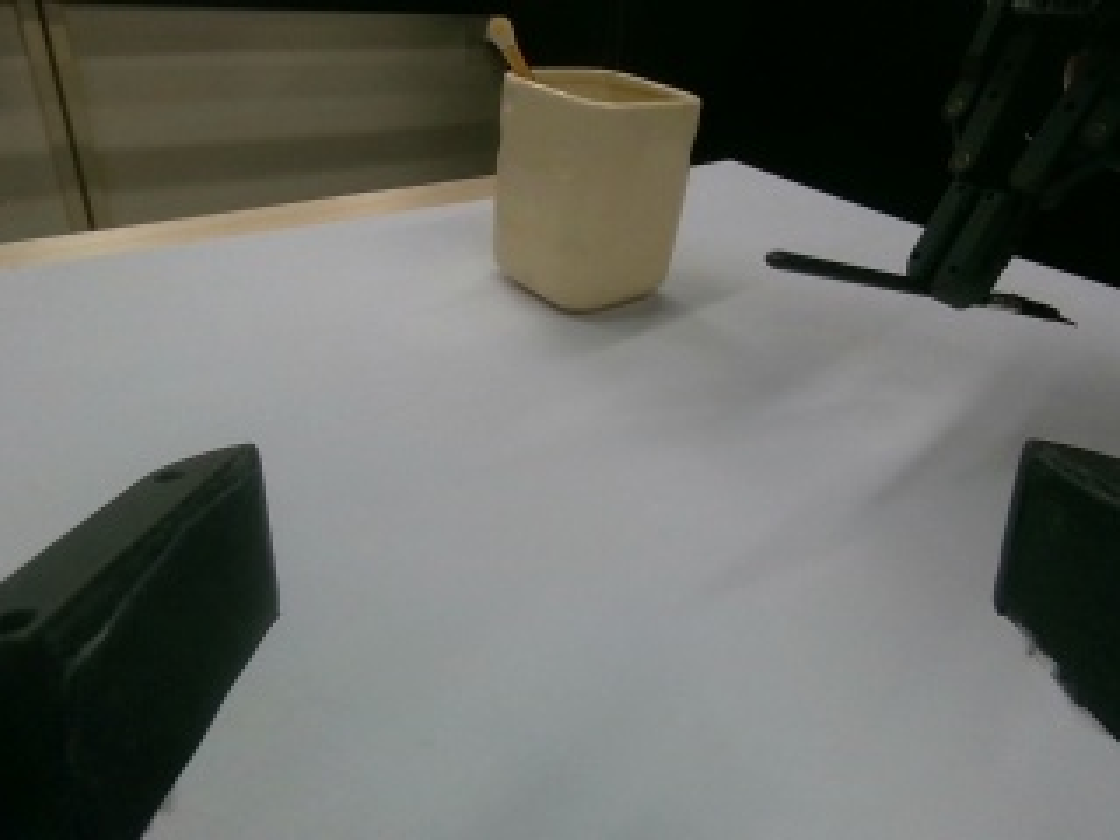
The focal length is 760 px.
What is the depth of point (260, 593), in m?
0.085
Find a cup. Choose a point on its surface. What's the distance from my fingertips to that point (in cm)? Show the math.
Where the fingertips would meet: pixel (630, 464), depth ≈ 11.2 cm
Cup: pixel (596, 187), depth ≈ 36.7 cm
Ahead = object depth - fingertip depth = 36.7 - 11.2 = 25.5 cm
Right of the fingertips ≈ 0.8 cm
Down from the fingertips ≈ -11.9 cm
Total distance = √(ahead² + right² + down²) = √(25.5² + 0.8² + (-11.9)²) = 28.2 cm
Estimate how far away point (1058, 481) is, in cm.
8.1
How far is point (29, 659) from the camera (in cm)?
5.4
